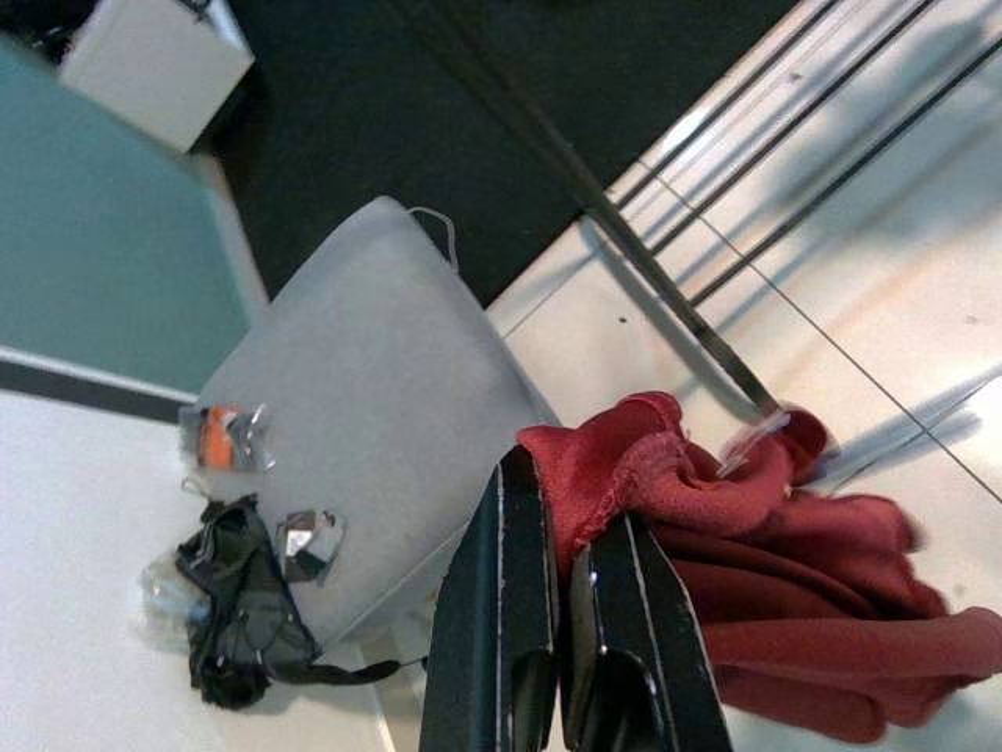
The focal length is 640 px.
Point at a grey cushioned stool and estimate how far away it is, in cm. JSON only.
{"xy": [359, 425], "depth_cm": 89.4}
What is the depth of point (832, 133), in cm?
101.5
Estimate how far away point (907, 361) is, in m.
0.87
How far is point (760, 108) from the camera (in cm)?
109.6
